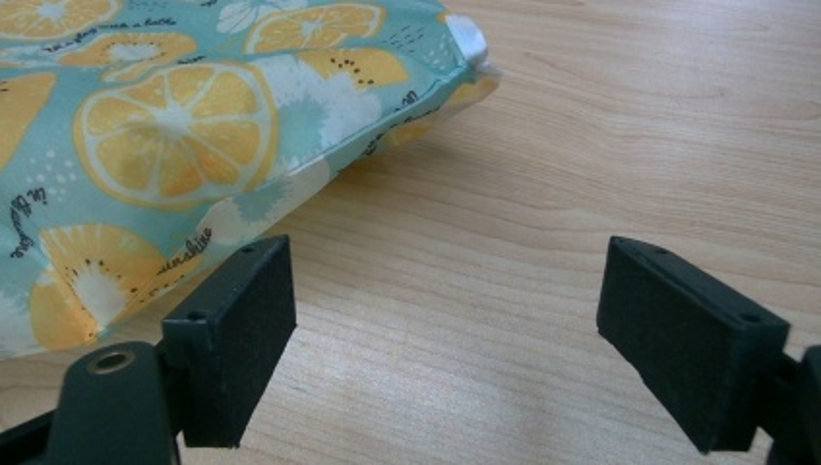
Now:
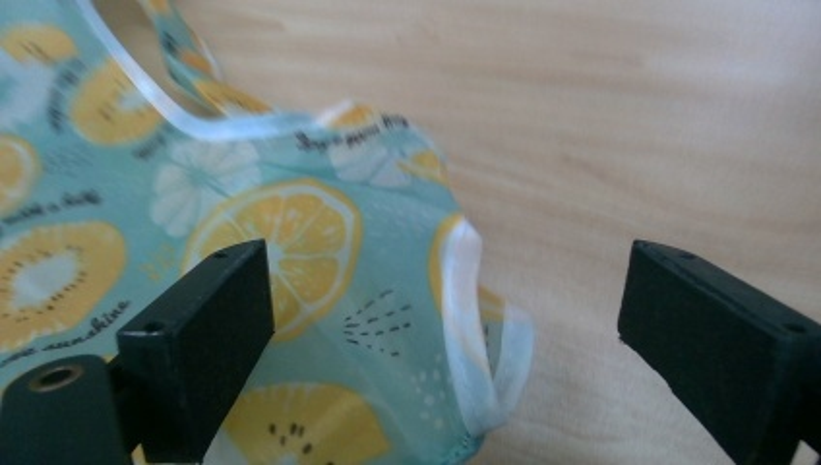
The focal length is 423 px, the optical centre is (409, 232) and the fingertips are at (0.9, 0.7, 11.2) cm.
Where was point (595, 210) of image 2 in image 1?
[547, 82]
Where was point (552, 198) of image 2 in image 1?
[516, 75]
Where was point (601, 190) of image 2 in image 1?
[552, 72]
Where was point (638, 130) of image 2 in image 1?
[579, 41]
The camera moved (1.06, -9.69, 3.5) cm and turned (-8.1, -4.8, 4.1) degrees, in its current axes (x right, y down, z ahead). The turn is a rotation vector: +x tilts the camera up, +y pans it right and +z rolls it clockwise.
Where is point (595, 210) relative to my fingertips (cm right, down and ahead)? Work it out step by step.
Same point in image 1: (547, 82)
Lens distortion: small
Corrected for the turn = (547, 82) rotated by (8.1, 4.8, -4.1) degrees = (584, -8)
Parallax in y = -8 - 210 = -218 px
Pixels from centre = -8 - 232 = -240 px
Depth = (focal length * move down - pixels from centre * move ahead) / parallax = (423 * (-9.69) - (-240) * 3.5) / (-218) = (-4098.87 - (-840)) / (-218) = -3258.87 / (-218) = 14.9 cm
Right of the camera = (x - centre x) * depth / focal length = (595 - 409) * 14.9 / 423 = 6.6 cm
Down from the camera = (y - centre y) * depth / focal length = (210 - 232) * 14.9 / 423 = -0.8 cm
From the fingertips = (right, down, depth) - fingertips = (6.6, -0.8, 14.9) - (0.9, 0.7, 11.2) = (5.7, -1.5, 3.7) cm
Would the fingertips close on that exact spot? no
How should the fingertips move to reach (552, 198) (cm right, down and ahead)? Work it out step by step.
Same point in image 1: (516, 75)
Lens distortion: small
Corrected for the turn = (516, 75) rotated by (8.1, 4.8, -4.1) degrees = (548, -12)
Parallax in y = -12 - 198 = -210 px
Pixels from centre = -12 - 232 = -244 px
Depth = (focal length * move down - pixels from centre * move ahead) / parallax = (423 * (-9.69) - (-244) * 3.5) / (-210) = (-4098.87 - (-854)) / (-210) = -3244.87 / (-210) = 15.5 cm
Right of the camera = (x - centre x) * depth / focal length = (552 - 409) * 15.5 / 423 = 5.2 cm
Down from the camera = (y - centre y) * depth / focal length = (198 - 232) * 15.5 / 423 = -1.2 cm
From the fingertips = (right, down, depth) - fingertips = (5.2, -1.2, 15.5) - (0.9, 0.7, 11.2) = (4.3, -1.9, 4.3) cm
Would the fingertips close on that exact spot? no
